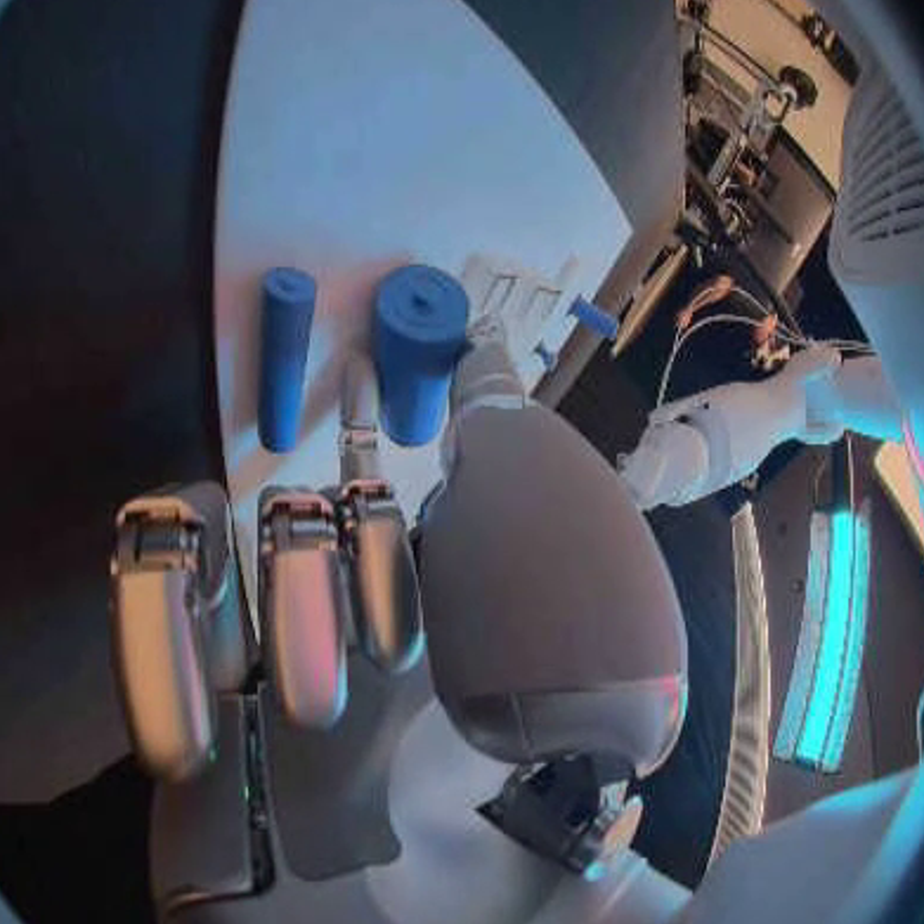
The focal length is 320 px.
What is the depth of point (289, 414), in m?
0.092
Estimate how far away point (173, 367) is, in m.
0.075
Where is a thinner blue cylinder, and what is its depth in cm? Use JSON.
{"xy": [284, 358], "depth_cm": 7.9}
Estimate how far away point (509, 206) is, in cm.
12.6
